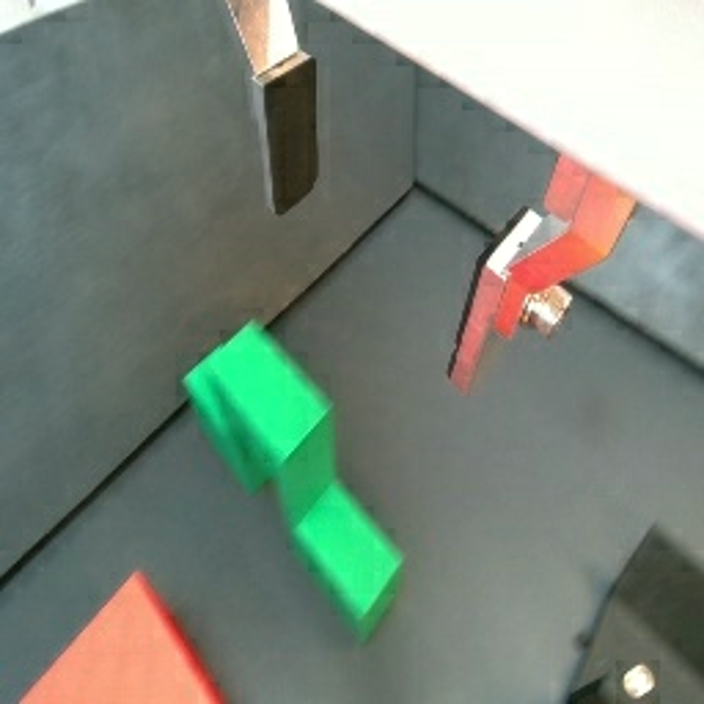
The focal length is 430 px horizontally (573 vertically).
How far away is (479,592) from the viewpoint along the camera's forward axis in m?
0.258

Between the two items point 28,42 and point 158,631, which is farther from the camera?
point 28,42

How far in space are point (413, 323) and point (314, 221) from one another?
0.109 meters

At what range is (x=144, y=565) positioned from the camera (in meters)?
0.269

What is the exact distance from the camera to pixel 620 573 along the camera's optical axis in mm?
263

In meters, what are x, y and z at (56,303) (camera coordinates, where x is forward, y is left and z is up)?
(0.273, 0.184, 0.025)

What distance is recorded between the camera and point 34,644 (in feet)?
0.814

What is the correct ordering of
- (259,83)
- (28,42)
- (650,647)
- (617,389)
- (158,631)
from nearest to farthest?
(259,83) < (158,631) < (650,647) < (28,42) < (617,389)

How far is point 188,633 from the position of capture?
250mm

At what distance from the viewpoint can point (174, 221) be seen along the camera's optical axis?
1.030ft

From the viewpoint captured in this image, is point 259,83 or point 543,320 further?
point 259,83

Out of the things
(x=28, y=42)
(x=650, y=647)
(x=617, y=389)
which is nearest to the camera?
(x=650, y=647)

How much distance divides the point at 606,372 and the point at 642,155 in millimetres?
323

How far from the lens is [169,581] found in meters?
0.264

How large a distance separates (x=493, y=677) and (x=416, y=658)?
0.043 metres

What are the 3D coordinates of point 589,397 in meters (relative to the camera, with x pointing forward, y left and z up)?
(0.326, -0.188, -0.024)

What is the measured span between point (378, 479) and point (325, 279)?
0.155m

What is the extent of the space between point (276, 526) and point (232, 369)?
10.2 cm

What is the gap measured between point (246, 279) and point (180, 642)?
204mm

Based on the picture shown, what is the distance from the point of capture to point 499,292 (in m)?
0.112

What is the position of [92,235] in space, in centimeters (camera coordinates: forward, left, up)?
(28.5, 16.8, 6.0)

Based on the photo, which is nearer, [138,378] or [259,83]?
[259,83]

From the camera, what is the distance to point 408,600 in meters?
0.257
